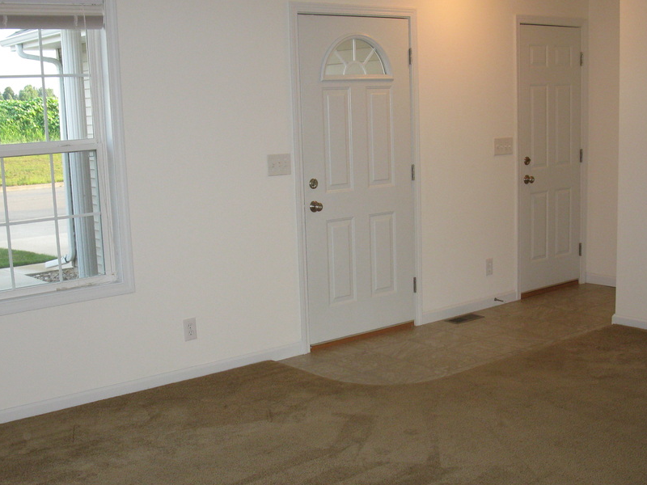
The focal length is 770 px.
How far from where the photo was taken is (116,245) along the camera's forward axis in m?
4.09

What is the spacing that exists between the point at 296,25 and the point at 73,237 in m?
1.77

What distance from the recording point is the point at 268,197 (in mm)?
4579

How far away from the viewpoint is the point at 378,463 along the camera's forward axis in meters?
3.23

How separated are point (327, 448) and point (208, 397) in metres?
0.92

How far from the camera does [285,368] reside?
452 centimetres

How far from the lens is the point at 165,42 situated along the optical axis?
13.4 ft

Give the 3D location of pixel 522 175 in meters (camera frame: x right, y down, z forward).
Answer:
(1.51, -0.51, 5.89)

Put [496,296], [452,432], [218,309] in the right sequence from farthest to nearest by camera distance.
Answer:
1. [496,296]
2. [218,309]
3. [452,432]

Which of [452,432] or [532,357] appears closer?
[452,432]

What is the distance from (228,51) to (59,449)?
7.45 feet

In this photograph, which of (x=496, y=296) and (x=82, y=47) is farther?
(x=496, y=296)

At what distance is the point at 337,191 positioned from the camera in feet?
16.1

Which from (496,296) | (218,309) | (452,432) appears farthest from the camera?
(496,296)

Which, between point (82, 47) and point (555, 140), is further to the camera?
point (555, 140)

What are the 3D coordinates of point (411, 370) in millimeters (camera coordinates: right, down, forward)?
(502, 734, 4411)

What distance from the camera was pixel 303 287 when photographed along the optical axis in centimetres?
477

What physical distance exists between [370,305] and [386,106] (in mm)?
1313

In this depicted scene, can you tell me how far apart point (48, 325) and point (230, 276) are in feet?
3.45

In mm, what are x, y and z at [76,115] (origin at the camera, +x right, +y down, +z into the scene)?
(-1267, -648, 3987)

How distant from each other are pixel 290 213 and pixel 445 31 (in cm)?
174

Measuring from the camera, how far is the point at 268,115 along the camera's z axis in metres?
4.53

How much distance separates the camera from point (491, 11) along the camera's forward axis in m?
5.55
